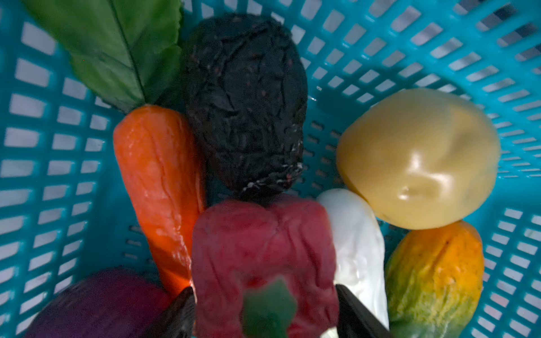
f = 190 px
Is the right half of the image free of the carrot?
yes
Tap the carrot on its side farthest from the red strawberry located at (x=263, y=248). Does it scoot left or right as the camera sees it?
right
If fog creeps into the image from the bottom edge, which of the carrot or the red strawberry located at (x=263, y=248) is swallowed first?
the red strawberry
